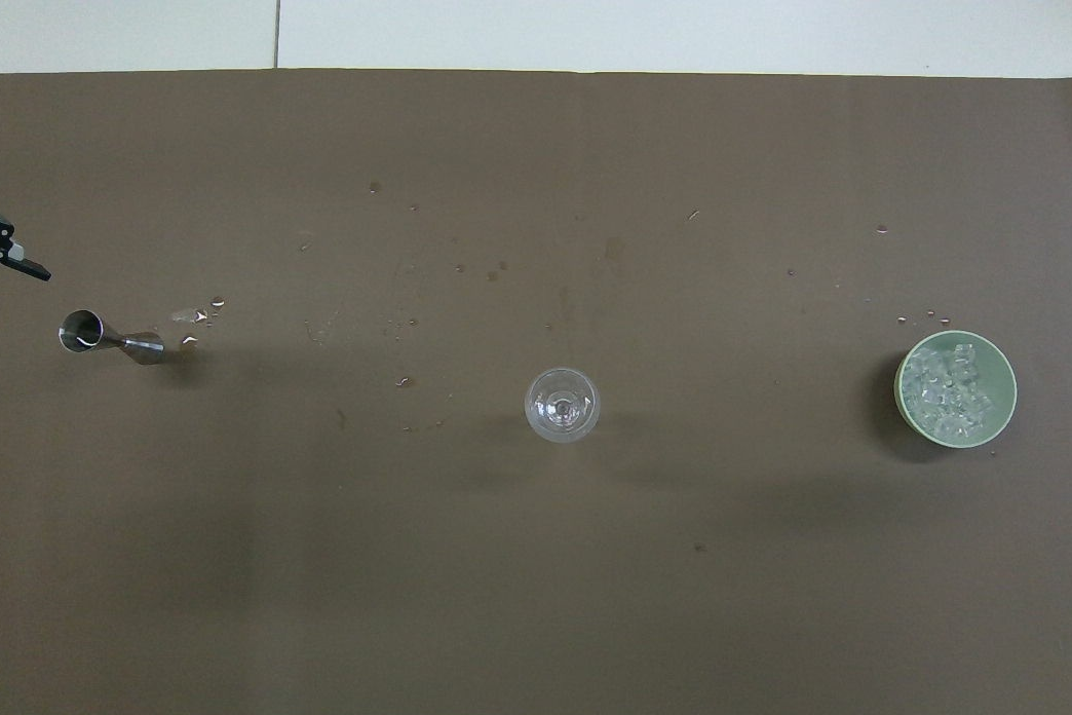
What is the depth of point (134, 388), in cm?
85.3
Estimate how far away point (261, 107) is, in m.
0.890
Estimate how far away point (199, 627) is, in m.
0.814
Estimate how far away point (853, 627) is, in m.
0.820
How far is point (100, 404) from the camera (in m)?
0.850
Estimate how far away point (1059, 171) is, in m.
0.884
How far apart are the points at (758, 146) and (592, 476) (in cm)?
46.2
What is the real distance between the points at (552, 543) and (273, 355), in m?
0.407
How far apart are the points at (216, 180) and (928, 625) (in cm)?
101.6
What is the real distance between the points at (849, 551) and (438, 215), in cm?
64.5
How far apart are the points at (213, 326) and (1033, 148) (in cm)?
104.4
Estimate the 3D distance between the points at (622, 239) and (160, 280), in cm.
57.6
